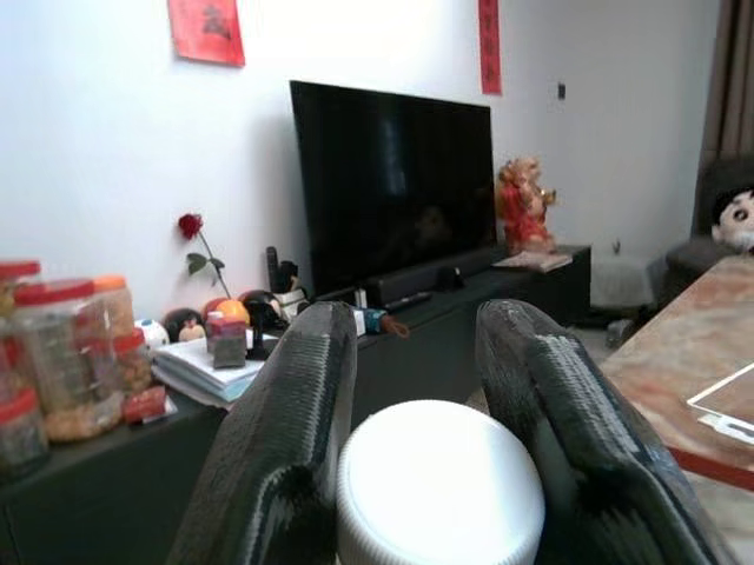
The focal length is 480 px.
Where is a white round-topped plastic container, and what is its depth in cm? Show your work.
Location: (441, 487)
Endpoints: (338, 482), (540, 482)
Size in pixels = 540 - 338 = 202 px
Real size ~ 2.7 cm
Depth = focal length * real size / size in pixels = 480 * 2.7 / 202 = 6.4 cm
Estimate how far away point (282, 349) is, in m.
0.072
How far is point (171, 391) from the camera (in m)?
0.978
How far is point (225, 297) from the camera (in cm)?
134.5
